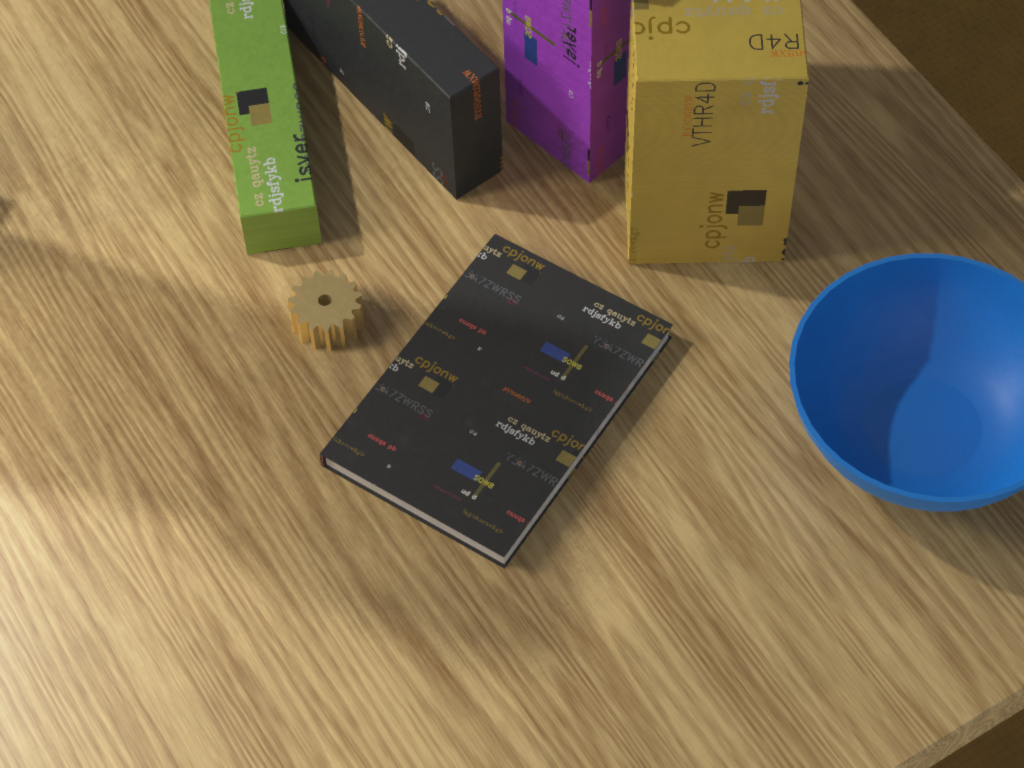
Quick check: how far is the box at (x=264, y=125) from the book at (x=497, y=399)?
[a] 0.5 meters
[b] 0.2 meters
b
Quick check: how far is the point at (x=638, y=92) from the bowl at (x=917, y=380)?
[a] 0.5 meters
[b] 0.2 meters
b
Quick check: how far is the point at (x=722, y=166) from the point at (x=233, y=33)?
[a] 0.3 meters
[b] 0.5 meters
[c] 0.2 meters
a
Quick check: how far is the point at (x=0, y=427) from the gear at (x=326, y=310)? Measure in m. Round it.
0.2 meters
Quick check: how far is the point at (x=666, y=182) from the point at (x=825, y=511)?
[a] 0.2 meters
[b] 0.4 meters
a
